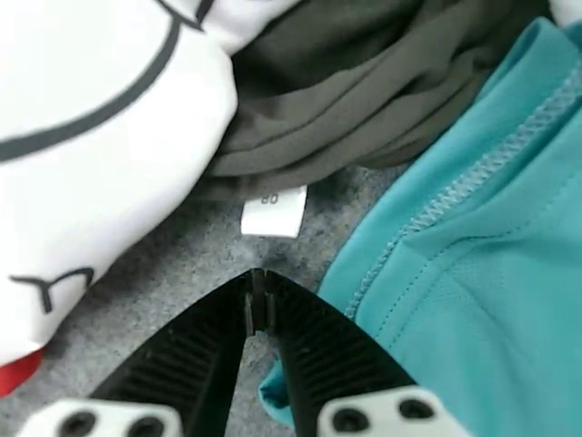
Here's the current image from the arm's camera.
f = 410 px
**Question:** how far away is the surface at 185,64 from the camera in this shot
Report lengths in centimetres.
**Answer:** 8.0

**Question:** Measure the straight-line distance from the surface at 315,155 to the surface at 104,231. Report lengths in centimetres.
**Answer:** 4.7

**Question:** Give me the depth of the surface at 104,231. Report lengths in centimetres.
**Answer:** 8.3

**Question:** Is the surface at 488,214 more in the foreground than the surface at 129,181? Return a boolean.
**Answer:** False

